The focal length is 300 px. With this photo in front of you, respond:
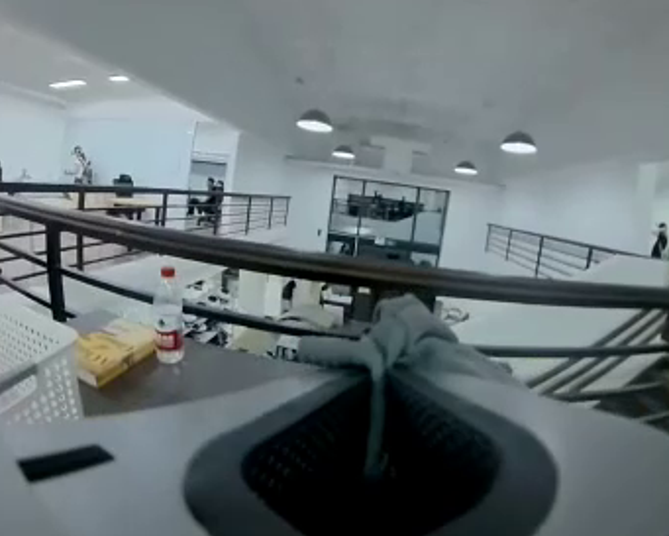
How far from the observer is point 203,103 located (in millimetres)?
3565

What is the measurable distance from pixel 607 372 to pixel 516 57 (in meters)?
3.92

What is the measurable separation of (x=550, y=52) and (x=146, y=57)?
186.56 inches

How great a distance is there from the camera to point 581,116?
3.13 metres

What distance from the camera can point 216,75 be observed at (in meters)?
3.47

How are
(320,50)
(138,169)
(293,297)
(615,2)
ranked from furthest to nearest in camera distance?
1. (293,297)
2. (138,169)
3. (320,50)
4. (615,2)

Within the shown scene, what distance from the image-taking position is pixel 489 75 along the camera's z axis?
338.5 cm

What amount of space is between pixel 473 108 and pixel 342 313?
626.7cm

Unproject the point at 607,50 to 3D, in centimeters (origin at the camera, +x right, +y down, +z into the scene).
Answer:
(316.7, -248.9, 200.2)

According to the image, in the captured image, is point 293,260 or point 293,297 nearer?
point 293,260

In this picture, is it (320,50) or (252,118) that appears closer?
(320,50)

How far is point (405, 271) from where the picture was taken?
0.78 m

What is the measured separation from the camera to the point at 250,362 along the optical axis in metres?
0.75

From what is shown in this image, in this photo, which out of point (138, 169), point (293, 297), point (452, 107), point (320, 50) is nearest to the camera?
point (320, 50)

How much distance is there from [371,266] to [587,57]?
13.867 ft

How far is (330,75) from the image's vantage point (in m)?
4.38

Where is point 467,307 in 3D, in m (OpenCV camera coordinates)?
(3.571, 1.147, 7.580)

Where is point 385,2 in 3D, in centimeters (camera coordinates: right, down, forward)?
(48.8, -300.9, 254.8)

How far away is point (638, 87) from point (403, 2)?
308.3 centimetres

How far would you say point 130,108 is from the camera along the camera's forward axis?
5231 millimetres

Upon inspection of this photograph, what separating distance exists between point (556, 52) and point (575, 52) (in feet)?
0.83

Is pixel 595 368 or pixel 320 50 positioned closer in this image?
pixel 595 368

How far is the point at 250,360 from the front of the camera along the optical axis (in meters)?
0.76
